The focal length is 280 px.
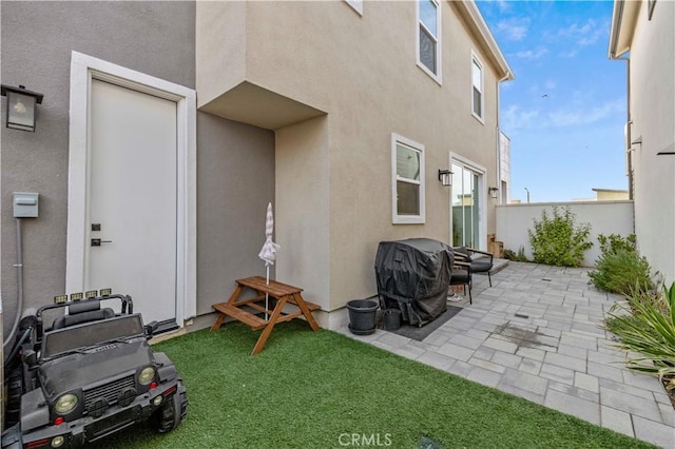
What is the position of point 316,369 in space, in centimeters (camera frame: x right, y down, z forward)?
(-20, 140, 275)

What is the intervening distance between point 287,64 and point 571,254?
30.0ft

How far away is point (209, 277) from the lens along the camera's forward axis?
3789 mm

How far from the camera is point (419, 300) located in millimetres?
3781

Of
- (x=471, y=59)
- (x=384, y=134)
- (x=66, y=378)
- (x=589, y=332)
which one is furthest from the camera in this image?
(x=471, y=59)

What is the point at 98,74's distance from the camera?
2.95 metres

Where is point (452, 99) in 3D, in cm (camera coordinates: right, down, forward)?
(285, -309, 702)

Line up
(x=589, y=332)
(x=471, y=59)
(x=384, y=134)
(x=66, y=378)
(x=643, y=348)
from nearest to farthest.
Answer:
(x=66, y=378)
(x=643, y=348)
(x=589, y=332)
(x=384, y=134)
(x=471, y=59)

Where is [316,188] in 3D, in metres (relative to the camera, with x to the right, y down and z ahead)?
(-0.28, -0.50, 3.87)

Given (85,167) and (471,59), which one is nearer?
(85,167)

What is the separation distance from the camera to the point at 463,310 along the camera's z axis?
447 cm

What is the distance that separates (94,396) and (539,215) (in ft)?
34.8

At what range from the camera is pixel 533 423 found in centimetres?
201

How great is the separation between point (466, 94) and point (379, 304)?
21.6 feet

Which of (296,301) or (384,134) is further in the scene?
(384,134)

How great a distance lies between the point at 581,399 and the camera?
227 cm

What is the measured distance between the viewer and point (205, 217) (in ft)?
12.3

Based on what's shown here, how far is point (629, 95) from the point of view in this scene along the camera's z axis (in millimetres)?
7996

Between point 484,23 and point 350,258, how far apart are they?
8131 millimetres

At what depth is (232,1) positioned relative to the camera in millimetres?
3096

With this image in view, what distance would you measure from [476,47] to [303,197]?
26.0 feet

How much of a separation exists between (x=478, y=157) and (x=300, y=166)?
6.47 meters

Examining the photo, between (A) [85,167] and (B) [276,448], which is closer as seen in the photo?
(B) [276,448]
